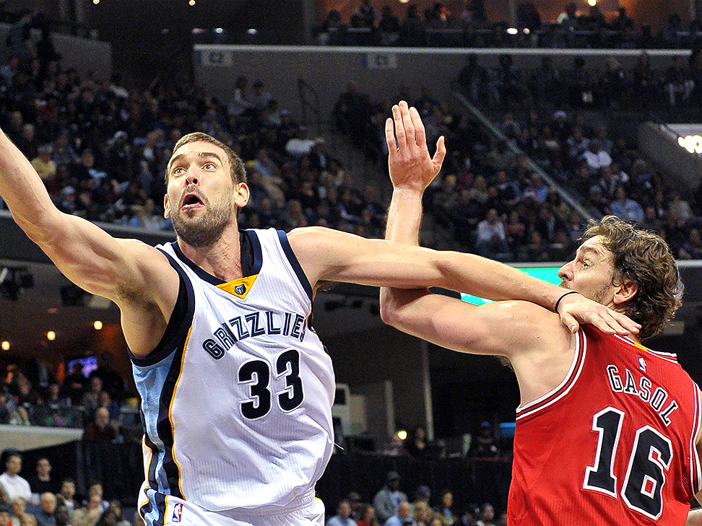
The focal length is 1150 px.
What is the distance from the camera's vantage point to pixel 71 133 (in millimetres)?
19867

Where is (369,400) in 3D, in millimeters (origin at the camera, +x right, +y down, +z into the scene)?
(412, 3096, 25742)

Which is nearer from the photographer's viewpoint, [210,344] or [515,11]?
[210,344]

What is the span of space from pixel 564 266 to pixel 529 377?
1.95 ft

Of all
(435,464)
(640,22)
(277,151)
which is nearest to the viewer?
(435,464)

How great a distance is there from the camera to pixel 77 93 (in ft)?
69.4

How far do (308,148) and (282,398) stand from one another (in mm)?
19392

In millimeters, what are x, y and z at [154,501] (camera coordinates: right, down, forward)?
(-698, 846, 4048)

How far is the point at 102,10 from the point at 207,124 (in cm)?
761

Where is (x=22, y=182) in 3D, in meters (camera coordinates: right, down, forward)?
(-1.05, -0.26, 3.62)

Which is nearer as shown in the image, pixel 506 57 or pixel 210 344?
pixel 210 344

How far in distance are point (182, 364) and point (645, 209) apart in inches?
803

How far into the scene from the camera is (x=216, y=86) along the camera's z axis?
2586 centimetres

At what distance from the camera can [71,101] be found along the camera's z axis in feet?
68.5

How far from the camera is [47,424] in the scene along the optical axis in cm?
1689

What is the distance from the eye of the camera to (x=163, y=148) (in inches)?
793

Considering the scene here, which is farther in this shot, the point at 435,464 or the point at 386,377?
the point at 386,377

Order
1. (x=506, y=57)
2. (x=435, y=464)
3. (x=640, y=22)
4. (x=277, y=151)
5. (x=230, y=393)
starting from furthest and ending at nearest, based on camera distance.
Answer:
(x=640, y=22) > (x=506, y=57) > (x=277, y=151) > (x=435, y=464) > (x=230, y=393)

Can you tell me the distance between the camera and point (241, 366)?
3.95 metres

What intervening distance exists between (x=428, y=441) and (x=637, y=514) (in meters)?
16.5

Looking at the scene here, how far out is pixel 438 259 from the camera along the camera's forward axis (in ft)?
14.2

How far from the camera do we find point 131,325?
395cm

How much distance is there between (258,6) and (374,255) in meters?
26.0
